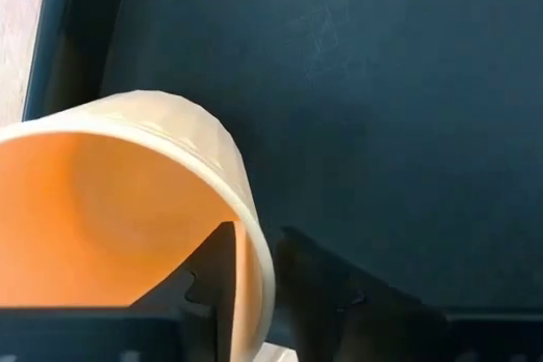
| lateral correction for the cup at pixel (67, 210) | left |
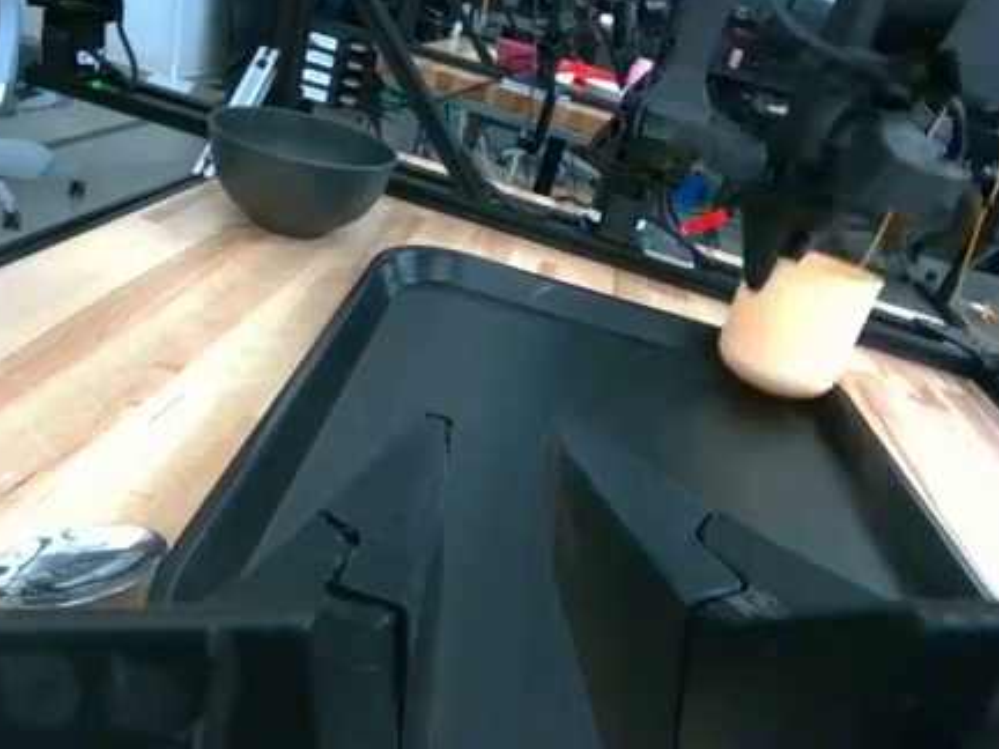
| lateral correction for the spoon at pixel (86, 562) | left |
